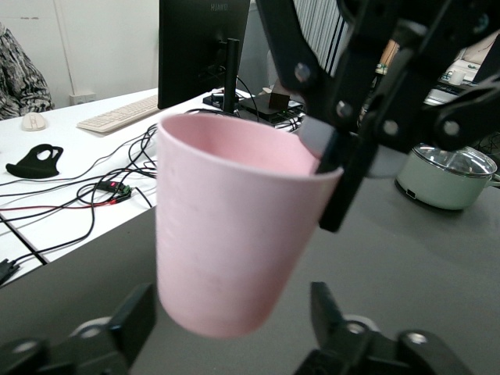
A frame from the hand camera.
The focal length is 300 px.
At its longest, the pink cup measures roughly 10.6 cm.
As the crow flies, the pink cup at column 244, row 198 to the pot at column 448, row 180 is 92.4 cm.
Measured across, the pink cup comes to 6.5 cm.
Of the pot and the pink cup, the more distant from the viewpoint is the pot.
